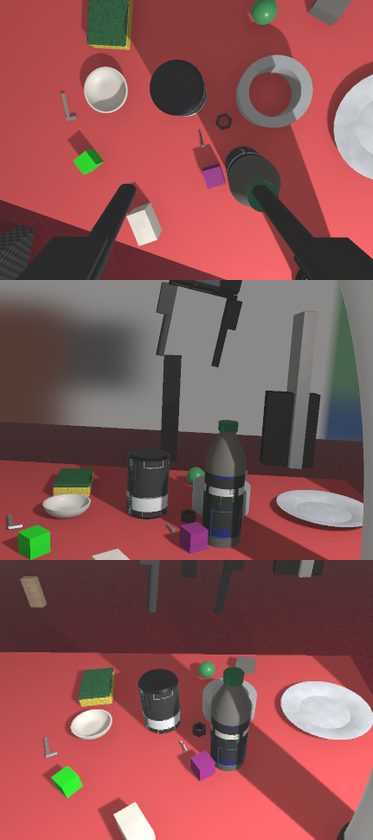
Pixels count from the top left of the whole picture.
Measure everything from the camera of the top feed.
In this image, the cube seen at (x=213, y=176) sits on the gripper's right.
The forward offset of the cube seen at (x=213, y=176) from the gripper's fingertips along the tool axis is 9.3 inches.
Seen from the gripper's frame, the fingertips reach the can by moving 0.5 inches to the left, 2.7 inches up and 7.1 inches forward.
To line the gripper up with the nut in its own frame, it must move 0.7 inches up.
The Euclidean distance from the gripper fingertips to the block seen at (x=144, y=224) is 11.6 inches.
The sideways and vertical offset from the gripper's axis to the bowl seen at (x=106, y=89) is 5.7 inches to the left and 2.6 inches up.
Looking down the gripper's axis, the fingertips are behind the bowl seen at (x=106, y=89) by 12.1 inches.
Measured sideways from the fingers, the position of the roll of tape is 6.5 inches to the right.
